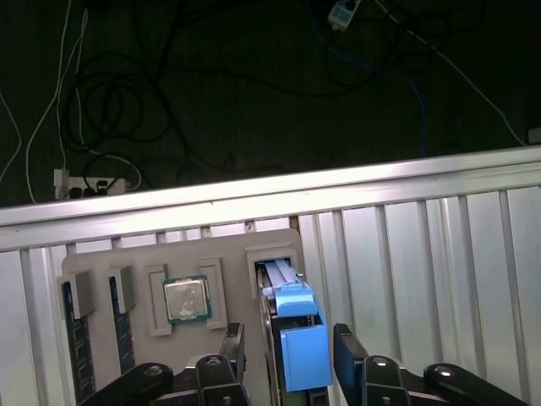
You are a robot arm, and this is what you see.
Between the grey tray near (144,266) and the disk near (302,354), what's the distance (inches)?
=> 7.4 in
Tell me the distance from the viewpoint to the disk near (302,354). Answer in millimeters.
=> 143 mm
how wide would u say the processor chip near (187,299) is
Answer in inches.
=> 1.4 in
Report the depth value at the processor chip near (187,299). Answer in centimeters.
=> 27.8 cm
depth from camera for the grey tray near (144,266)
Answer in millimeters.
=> 286 mm
